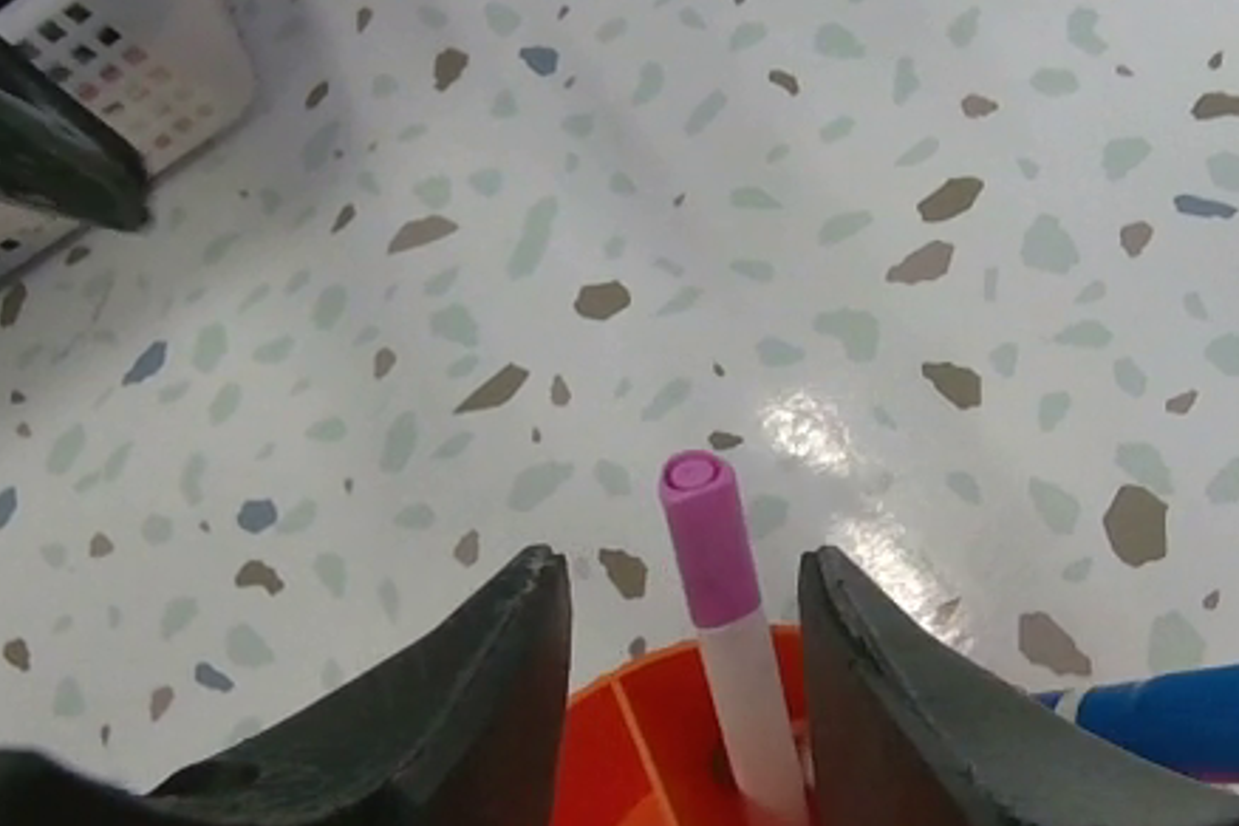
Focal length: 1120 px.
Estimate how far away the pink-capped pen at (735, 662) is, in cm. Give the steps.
Real size ≈ 1.3 cm
Opposite edges: (704, 670), (776, 653)
Size in the image = √((776 - 704)² + (670 - 653)²) = 74 px
Distance from the camera = focal length × real size / size in the image = 1120 × 1.3 / 74 = 19.7 cm
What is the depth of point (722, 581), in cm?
18.2
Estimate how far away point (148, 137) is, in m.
0.416
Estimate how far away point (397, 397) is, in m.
0.369
